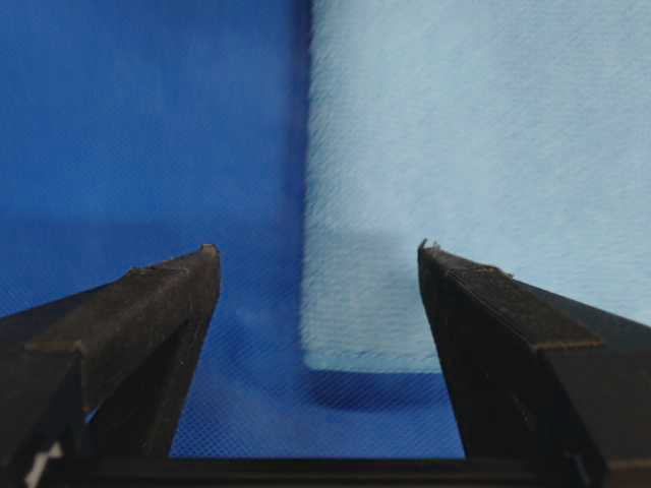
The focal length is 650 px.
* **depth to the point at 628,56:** 6.9in.
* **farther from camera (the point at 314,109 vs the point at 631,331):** The point at 314,109.
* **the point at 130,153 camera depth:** 7.0in.
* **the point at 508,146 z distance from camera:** 6.9in.
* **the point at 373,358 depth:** 6.7in.
